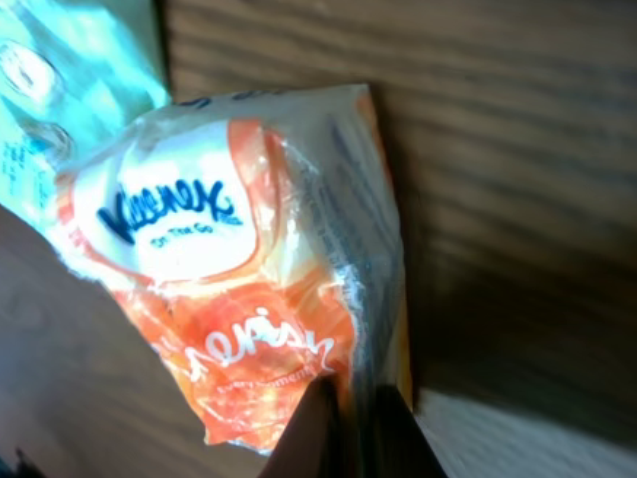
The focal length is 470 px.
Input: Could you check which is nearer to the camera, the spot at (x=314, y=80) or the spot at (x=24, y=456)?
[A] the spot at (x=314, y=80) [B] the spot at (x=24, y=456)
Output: [A] the spot at (x=314, y=80)
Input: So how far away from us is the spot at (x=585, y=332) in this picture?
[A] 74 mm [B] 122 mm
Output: [A] 74 mm
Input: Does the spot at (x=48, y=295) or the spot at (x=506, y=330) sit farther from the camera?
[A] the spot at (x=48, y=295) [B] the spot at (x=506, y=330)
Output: [A] the spot at (x=48, y=295)
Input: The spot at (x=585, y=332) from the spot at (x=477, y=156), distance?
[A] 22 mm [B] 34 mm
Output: [B] 34 mm
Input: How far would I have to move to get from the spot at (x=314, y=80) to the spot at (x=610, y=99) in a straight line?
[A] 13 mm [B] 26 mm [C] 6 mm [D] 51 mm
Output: [D] 51 mm
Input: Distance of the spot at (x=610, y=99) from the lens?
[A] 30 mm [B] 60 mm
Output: [B] 60 mm
